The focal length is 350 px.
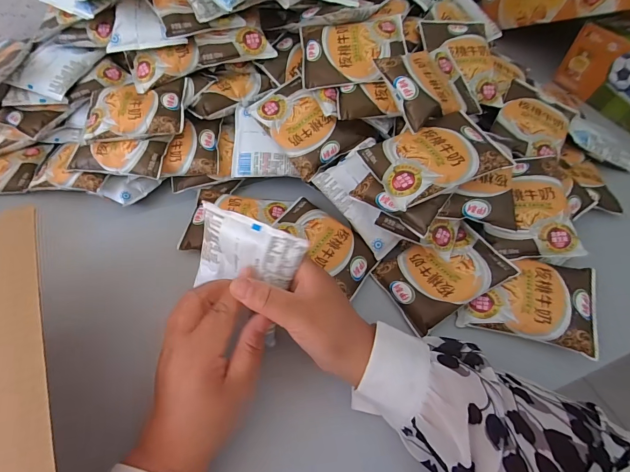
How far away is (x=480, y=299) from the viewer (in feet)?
1.29

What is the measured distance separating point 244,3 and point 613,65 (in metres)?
0.61

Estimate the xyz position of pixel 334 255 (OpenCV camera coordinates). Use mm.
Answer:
(22, 23, 414)

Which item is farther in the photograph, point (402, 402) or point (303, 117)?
point (303, 117)

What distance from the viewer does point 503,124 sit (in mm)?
472

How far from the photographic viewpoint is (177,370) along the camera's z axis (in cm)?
25.7

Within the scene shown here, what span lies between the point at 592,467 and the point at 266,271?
11.02 inches

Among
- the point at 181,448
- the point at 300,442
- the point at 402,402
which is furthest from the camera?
the point at 300,442

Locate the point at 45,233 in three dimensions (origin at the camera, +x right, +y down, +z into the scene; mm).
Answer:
(-315, -3, 403)

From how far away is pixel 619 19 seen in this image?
0.62 metres

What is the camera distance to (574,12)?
2.044 ft

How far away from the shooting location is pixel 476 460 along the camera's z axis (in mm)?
275

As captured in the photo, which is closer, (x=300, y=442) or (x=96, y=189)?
(x=300, y=442)

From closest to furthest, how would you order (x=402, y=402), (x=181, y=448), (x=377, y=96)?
(x=181, y=448)
(x=402, y=402)
(x=377, y=96)

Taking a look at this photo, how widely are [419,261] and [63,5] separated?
557 millimetres

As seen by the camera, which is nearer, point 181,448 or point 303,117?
point 181,448

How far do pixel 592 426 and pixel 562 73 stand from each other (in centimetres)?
65.8

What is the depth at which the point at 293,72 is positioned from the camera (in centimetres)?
48.0

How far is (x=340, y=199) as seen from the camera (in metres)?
0.44

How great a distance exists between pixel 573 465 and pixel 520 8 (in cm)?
79.7

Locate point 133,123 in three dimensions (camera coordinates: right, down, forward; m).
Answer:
(-0.222, -0.137, 0.424)

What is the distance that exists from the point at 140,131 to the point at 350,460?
427 mm

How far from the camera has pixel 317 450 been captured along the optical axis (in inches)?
13.34
